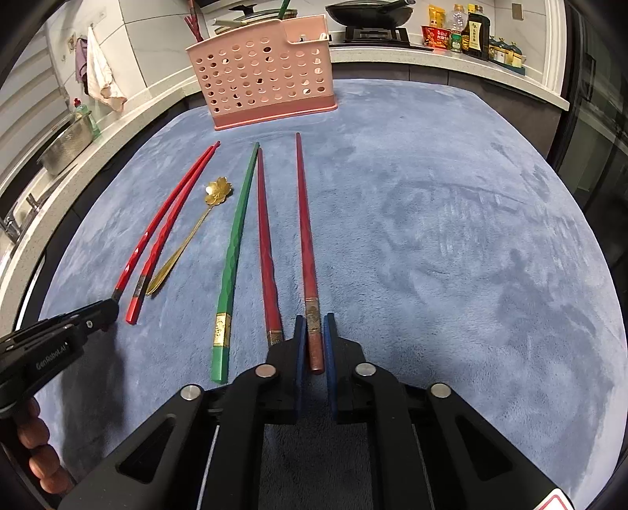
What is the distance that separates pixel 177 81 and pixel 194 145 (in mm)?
735

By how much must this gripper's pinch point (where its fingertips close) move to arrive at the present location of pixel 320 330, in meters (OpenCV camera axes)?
(0.001, -0.002, -0.006)

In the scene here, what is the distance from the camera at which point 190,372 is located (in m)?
0.118

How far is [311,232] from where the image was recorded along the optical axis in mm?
164

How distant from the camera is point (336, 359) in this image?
86 millimetres

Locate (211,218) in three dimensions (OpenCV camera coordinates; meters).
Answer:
(-0.087, -0.038, 0.188)

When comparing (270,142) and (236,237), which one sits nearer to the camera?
(236,237)

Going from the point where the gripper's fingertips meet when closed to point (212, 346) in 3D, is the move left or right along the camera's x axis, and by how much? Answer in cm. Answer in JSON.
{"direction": "left", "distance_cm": 6.1}

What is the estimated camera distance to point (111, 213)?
24.2 centimetres

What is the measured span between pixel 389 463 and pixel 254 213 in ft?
0.585

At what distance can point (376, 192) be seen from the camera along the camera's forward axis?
0.177 meters

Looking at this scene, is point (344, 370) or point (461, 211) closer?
point (344, 370)

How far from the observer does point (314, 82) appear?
0.252m

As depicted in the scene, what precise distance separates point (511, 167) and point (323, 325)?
9.96 inches

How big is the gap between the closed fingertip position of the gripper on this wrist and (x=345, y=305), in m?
0.021

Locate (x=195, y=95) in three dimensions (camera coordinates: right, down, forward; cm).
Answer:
(-38.2, -53.5, 56.3)

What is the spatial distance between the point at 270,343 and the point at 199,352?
4.6 cm

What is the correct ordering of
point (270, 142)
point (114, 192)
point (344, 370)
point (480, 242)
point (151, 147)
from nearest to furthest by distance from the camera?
1. point (344, 370)
2. point (480, 242)
3. point (270, 142)
4. point (114, 192)
5. point (151, 147)

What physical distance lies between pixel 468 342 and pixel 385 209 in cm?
10.5

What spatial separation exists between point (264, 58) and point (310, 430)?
14.19 inches

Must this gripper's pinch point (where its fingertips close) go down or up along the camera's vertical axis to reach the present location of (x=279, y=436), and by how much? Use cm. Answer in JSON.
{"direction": "down", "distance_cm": 4.7}

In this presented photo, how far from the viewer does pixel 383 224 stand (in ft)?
0.519

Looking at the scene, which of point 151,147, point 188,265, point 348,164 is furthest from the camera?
point 151,147

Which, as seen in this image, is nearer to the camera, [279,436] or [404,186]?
[279,436]

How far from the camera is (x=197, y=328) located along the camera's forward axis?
0.440ft

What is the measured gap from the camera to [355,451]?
3.42 inches

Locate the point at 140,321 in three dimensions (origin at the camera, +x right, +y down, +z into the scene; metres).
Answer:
(-0.129, 0.043, 0.142)
